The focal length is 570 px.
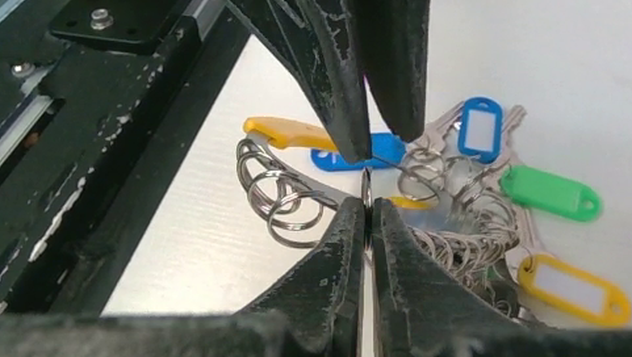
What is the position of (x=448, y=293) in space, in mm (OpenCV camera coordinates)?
(20, 17, 84)

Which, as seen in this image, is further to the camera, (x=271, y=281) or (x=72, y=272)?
(x=72, y=272)

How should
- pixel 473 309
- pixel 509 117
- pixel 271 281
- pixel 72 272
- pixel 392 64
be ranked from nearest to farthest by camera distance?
pixel 473 309
pixel 392 64
pixel 271 281
pixel 72 272
pixel 509 117

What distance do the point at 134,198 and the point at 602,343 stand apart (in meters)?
0.292

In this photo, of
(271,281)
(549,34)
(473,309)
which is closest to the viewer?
(473,309)

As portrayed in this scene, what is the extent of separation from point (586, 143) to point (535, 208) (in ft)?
0.179

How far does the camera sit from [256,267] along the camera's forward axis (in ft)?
0.850

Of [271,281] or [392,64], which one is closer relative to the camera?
[392,64]

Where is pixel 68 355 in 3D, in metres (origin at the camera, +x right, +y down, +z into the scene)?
(-0.014, 0.010, 0.035)

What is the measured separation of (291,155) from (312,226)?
45mm

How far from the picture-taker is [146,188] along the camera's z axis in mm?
306

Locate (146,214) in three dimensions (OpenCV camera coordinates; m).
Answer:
(-0.084, 0.018, 0.296)

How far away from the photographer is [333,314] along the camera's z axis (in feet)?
0.254

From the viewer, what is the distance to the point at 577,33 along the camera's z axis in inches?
13.52

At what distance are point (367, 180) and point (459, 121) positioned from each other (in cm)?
6.9

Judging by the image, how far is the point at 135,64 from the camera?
0.345 metres

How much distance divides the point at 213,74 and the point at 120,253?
0.427ft

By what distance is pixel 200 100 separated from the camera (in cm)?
34.5

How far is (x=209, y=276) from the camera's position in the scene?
0.258 m

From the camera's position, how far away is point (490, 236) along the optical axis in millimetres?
247

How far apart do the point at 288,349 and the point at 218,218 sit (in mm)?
246

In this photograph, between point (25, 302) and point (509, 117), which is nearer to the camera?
point (25, 302)

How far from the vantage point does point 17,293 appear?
26.1 cm
